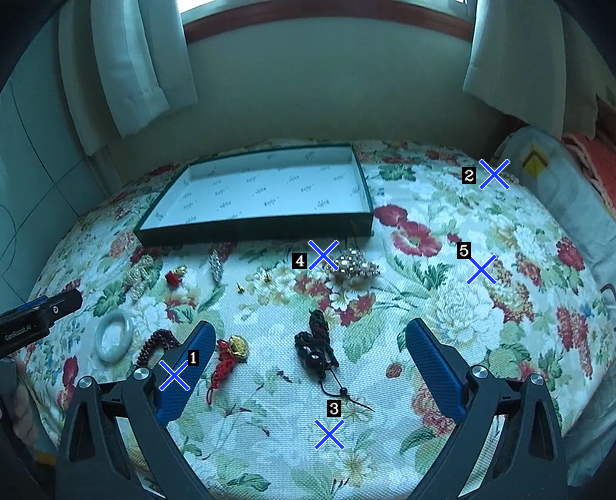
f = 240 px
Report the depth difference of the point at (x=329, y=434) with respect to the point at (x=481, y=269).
-8.5 centimetres

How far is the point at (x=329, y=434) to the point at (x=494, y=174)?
55.3 centimetres

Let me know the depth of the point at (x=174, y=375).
7.1 centimetres

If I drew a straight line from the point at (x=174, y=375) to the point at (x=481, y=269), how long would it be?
29.4 centimetres

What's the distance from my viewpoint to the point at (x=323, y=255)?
25.8 centimetres

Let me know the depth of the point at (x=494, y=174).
37.7 centimetres

